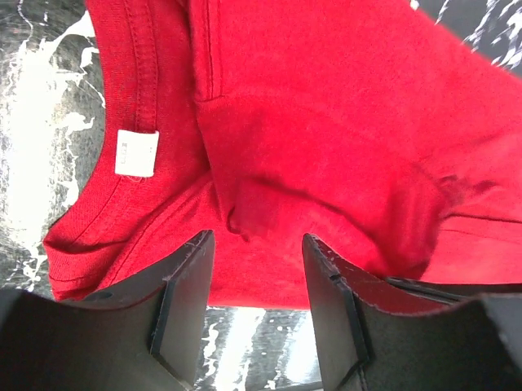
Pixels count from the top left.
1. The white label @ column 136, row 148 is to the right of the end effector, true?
No
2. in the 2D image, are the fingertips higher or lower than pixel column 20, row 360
In the 2D image, the fingertips appear higher than pixel column 20, row 360.
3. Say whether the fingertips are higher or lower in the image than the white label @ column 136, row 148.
The fingertips are lower in the image.
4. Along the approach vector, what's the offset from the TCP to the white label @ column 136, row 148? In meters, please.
It's 0.047 m.
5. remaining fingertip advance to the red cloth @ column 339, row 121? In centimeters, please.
Looks like 9.9 cm.
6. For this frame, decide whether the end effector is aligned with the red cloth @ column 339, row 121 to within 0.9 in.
No
